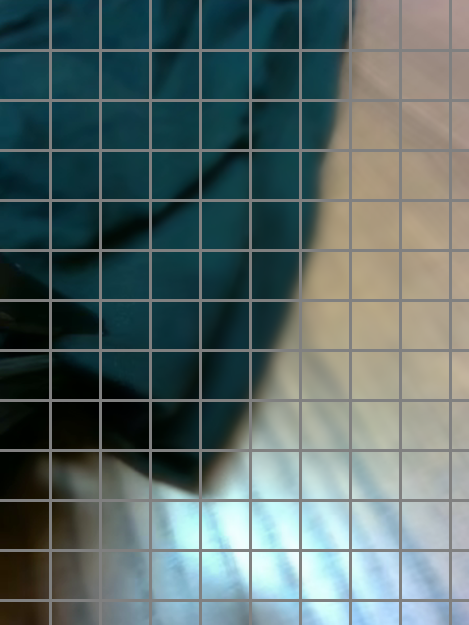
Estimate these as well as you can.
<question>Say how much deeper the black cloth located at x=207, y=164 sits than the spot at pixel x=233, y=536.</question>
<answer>My estimate is 2.4 in.</answer>
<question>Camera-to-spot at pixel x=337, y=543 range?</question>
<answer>Looks like 3.5 in.</answer>
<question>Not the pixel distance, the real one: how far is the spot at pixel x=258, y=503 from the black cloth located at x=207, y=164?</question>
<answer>Looks like 4.4 in.</answer>
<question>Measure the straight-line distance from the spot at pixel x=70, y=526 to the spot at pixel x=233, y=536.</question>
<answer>They're about 1.5 in apart.</answer>
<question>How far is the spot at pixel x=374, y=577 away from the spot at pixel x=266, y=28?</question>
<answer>It's about 8.9 in.</answer>
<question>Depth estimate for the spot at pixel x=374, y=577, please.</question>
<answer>I'd estimate 3.4 in.</answer>
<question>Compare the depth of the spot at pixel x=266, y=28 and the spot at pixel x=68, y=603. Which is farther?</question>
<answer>I'd go with the spot at pixel x=266, y=28.</answer>
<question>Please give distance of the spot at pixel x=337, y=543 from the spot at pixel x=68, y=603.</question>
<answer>They're about 2.3 in apart.</answer>
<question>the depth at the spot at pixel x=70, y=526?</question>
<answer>Approximately 3.6 in.</answer>
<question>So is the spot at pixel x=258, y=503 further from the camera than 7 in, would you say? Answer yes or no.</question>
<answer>no</answer>
